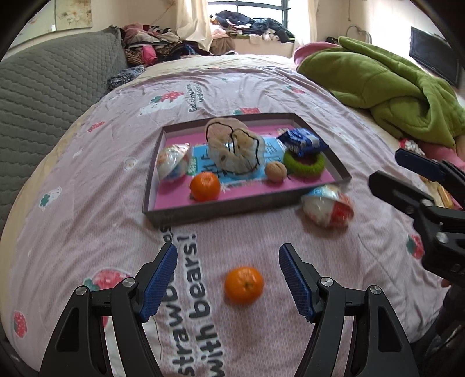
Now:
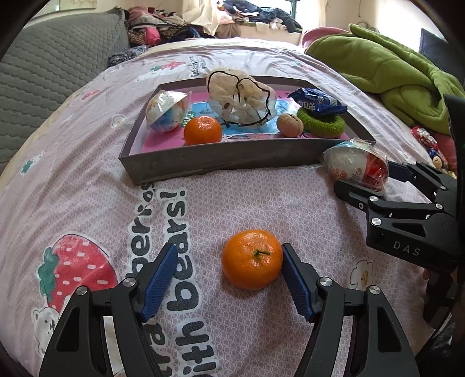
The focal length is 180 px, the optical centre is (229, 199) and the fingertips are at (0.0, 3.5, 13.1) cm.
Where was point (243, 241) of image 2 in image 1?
[237, 276]
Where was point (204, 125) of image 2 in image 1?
[206, 182]
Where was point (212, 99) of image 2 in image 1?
[211, 149]
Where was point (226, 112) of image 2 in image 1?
[223, 163]
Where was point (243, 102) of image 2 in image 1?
[237, 150]
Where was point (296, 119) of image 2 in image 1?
[281, 167]
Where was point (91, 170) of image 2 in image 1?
[114, 213]
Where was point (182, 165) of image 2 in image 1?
[192, 215]
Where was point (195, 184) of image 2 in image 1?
[202, 229]
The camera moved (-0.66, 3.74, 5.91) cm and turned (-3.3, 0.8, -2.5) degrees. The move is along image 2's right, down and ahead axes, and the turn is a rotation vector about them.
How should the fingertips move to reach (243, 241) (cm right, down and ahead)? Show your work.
Match in image 1: (237, 276)
Lens distortion: too large to triangulate
Estimated depth ≈ 10.2 cm
Right of the camera = (x − centre x) × depth ÷ focal length = (243 − 229) × 10.2 ÷ 180 = 0.8 cm
Down from the camera = (y − centre y) × depth ÷ focal length = (241 − 199) × 10.2 ÷ 180 = 2.4 cm
From the fingertips = (right, down, depth) − fingertips = (0.8, 2.4, 10.2) − (0.0, 3.5, 13.1) = (0.8, -1.1, -2.9) cm
Would the fingertips close on that exact spot? maybe
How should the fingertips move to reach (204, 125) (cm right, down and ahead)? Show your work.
Match in image 1: (206, 182)
Lens distortion: too large to triangulate
Estimated depth ≈ 16.7 cm
Right of the camera ≈ -2.5 cm
Down from the camera ≈ -7.3 cm
From the fingertips = (right, down, depth) − fingertips = (-2.5, -7.3, 16.7) − (0.0, 3.5, 13.1) = (-2.5, -10.8, 3.6) cm
Would the fingertips close on that exact spot? no
